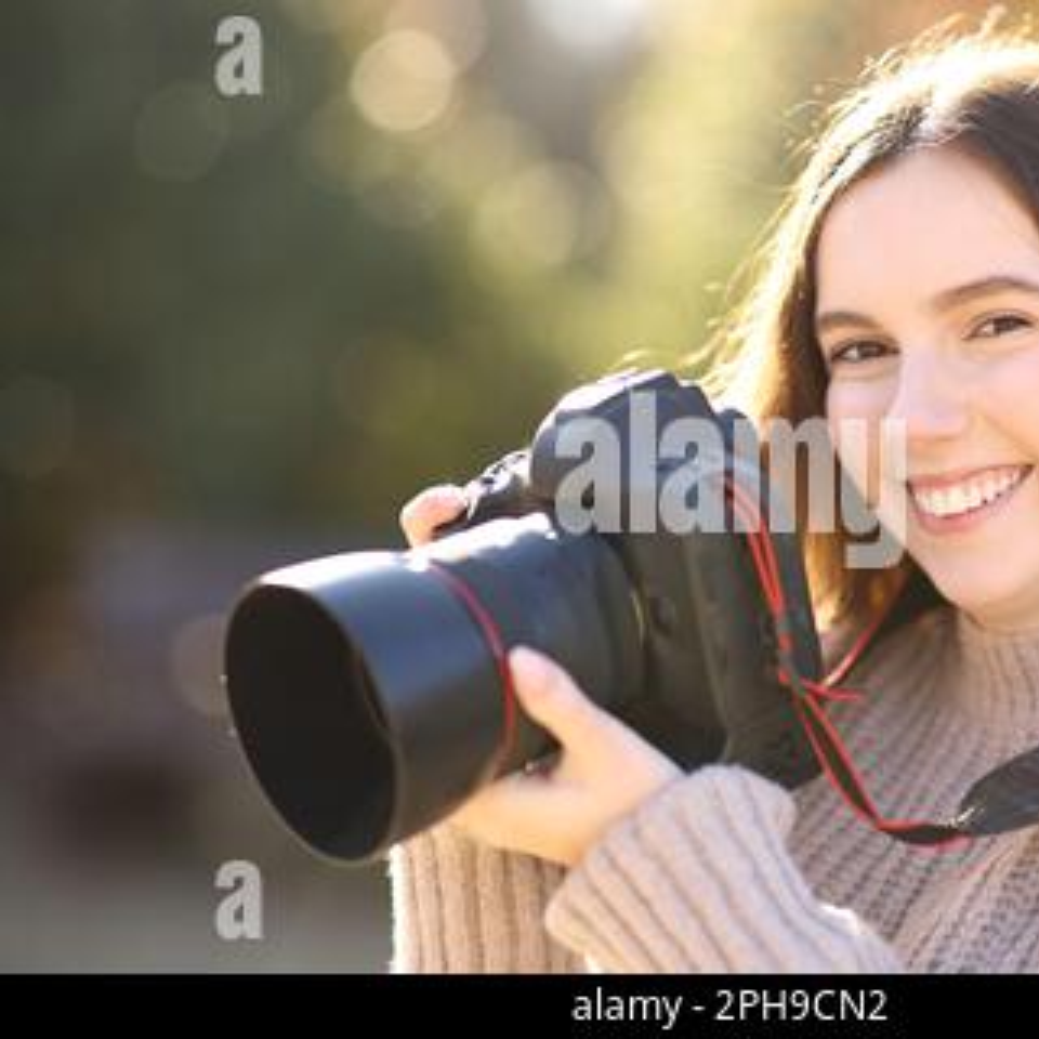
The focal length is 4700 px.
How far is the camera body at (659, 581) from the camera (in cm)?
176.8
